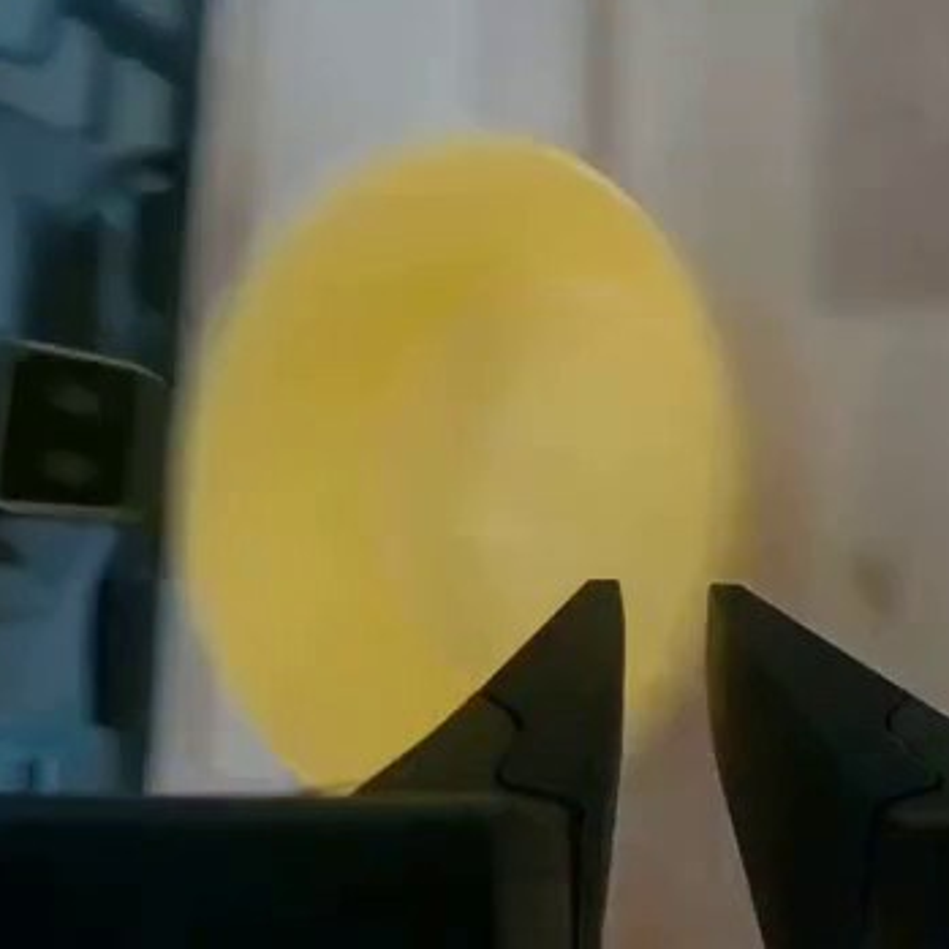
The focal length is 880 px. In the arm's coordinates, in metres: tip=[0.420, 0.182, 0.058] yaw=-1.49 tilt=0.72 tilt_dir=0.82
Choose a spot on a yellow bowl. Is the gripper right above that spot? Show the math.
Yellow bowl: pixel (455, 460)
Where the gripper would land: (814, 611)
Gap right in the picture ~ -0.076 m
Gap up in the picture ~ 0.032 m
Picture right, in the arm's axes = (cos(yaw), sin(yaw)) = (cos(-1.49), sin(-1.49)) = (0.081, -0.997)
Picture up, in the arm's axes = (-sin(yaw), cos(yaw)) = (0.997, 0.081)
Move = gap right * picture right + gap up * picture up = -0.076 * (0.081, -0.997) + 0.032 * (0.997, 0.081) = (0.026, 0.078) m
Target = tip + move = (0.420, 0.182) + (0.026, 0.078) = (0.446, 0.260) m
Distance to move = sqrt(0.026**2 + 0.078**2) = 0.082 m
Lined up (within 0.02 m)? 0.082 >= 0.02, so no
